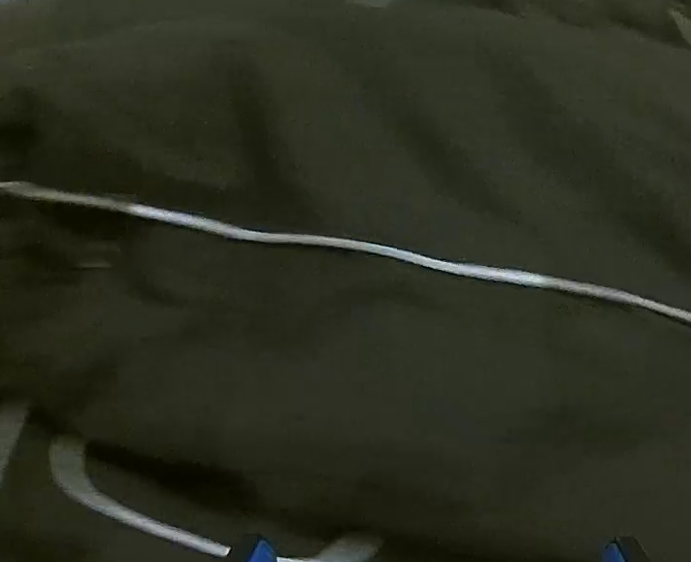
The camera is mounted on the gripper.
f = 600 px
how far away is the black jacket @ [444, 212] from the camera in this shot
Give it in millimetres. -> 211 millimetres
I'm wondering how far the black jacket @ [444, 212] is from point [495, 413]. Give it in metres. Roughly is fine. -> 0.07 metres
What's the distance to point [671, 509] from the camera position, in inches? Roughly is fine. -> 7 inches
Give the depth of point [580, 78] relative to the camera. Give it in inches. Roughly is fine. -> 9 inches
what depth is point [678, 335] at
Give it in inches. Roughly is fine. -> 8 inches
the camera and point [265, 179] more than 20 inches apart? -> no
